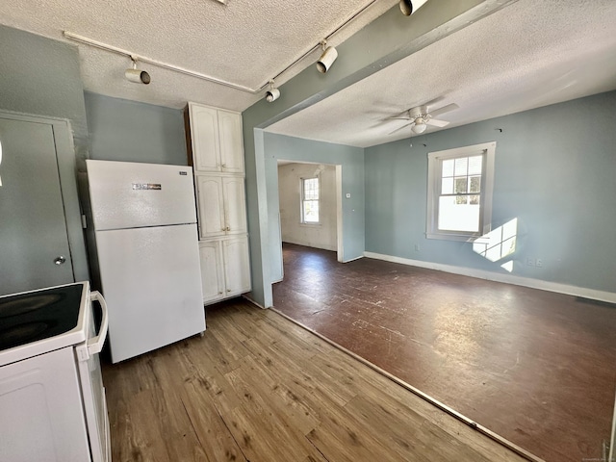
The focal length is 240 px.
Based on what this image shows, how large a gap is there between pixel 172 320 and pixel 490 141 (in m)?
5.02

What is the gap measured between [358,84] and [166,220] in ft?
7.63

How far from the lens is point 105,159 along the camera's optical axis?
8.49ft

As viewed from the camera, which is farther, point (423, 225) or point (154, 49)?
point (423, 225)

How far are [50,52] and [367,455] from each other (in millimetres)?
3492

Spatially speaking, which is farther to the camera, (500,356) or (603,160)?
(603,160)

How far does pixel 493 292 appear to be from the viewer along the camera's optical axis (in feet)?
11.4

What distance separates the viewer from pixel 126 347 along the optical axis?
2074 millimetres

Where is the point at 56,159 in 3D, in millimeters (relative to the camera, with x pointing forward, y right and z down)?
(1862, -1970, -561)

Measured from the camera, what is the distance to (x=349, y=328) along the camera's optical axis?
8.61ft

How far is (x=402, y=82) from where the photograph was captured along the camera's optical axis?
2459mm

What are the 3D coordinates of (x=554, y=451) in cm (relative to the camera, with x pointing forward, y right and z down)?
(132, 137, 123)

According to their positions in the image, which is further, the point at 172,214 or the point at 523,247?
the point at 523,247

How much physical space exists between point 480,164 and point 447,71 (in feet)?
7.69

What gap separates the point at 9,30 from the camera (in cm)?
166

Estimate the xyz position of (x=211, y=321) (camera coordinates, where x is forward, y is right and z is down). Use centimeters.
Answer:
(287, -117, 110)

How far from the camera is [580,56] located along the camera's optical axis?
6.88ft

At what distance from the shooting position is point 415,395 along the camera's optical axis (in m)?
1.72

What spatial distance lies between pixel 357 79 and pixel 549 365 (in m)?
2.80

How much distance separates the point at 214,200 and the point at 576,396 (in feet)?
12.1

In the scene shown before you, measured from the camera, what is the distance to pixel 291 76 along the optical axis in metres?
2.26

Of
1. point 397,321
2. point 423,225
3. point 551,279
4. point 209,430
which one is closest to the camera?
point 209,430

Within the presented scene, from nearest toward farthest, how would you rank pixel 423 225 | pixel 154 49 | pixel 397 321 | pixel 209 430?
1. pixel 209 430
2. pixel 154 49
3. pixel 397 321
4. pixel 423 225
